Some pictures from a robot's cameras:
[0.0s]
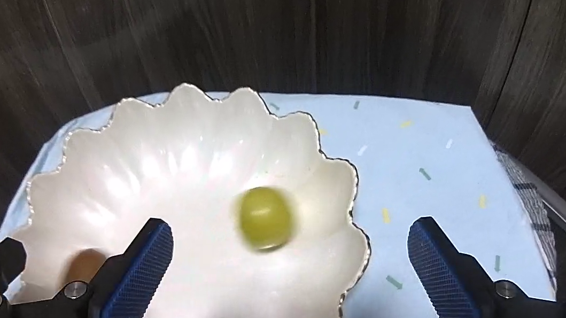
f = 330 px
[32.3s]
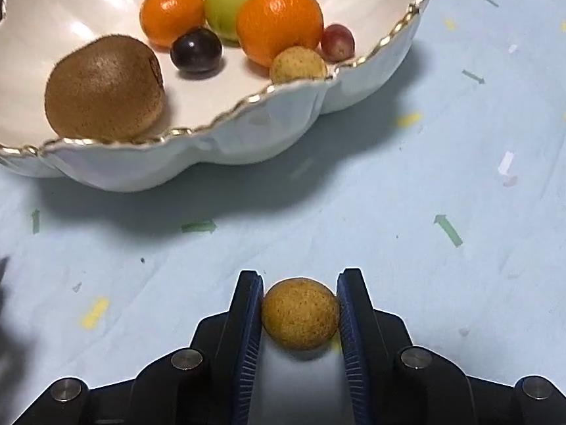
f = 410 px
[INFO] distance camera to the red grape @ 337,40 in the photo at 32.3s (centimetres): 20.3
